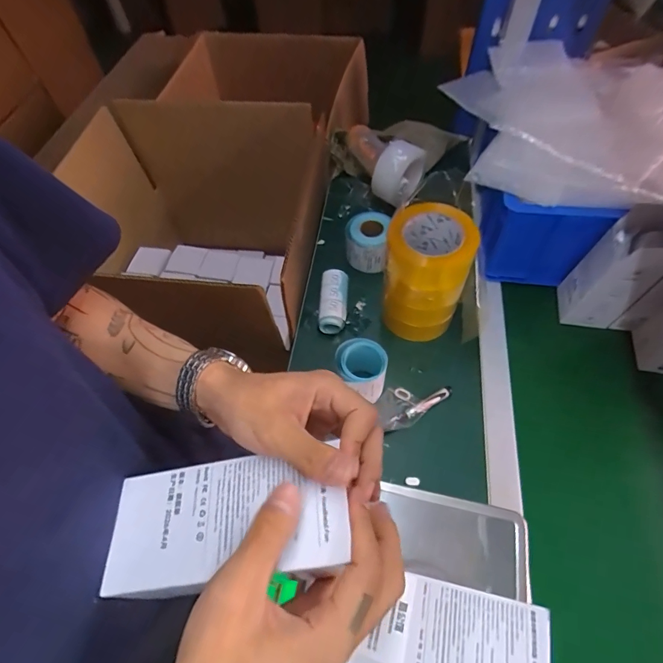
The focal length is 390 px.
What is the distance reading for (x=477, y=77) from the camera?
0.681 meters

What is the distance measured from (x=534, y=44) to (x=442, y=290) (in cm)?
48.2

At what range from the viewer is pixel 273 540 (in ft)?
0.687

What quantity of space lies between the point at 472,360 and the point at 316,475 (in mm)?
374

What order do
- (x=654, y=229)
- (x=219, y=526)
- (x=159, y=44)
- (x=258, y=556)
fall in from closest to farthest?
(x=258, y=556), (x=219, y=526), (x=654, y=229), (x=159, y=44)

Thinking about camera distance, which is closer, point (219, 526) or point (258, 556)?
point (258, 556)

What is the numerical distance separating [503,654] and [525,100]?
2.280 ft

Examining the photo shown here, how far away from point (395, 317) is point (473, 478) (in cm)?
25.3

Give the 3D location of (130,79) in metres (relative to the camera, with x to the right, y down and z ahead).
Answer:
(-0.643, -0.807, 1.249)

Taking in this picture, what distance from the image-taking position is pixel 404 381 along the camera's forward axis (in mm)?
618

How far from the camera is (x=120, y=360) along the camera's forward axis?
321mm

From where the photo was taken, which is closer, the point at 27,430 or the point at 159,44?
the point at 27,430

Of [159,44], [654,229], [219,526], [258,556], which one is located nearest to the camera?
[258,556]

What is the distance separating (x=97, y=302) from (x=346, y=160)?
0.619 metres

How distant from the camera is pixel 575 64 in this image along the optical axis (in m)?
0.645

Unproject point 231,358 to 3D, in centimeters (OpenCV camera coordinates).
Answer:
(-7.9, 2.1, 30.9)

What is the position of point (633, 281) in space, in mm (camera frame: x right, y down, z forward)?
(400, -66, 517)

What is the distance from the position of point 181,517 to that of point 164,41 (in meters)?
1.438

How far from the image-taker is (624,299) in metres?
0.552

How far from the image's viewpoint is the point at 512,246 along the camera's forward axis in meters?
0.610

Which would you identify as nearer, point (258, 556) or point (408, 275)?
point (258, 556)

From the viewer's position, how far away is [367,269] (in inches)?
27.52

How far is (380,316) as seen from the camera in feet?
2.113
